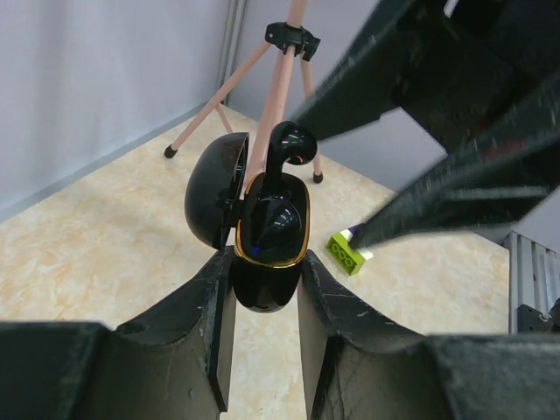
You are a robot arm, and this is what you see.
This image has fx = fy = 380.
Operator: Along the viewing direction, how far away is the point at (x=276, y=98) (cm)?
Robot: The point at (x=276, y=98) sits about 50.7 centimetres away.
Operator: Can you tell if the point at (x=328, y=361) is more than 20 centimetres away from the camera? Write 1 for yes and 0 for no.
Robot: 0
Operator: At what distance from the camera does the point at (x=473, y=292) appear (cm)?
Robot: 65.1 centimetres or so.
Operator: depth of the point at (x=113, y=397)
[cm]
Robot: 3.9 centimetres from the camera.
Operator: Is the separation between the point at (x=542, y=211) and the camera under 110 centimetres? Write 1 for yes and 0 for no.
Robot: 1
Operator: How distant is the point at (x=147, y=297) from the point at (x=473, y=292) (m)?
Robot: approx 0.529 metres
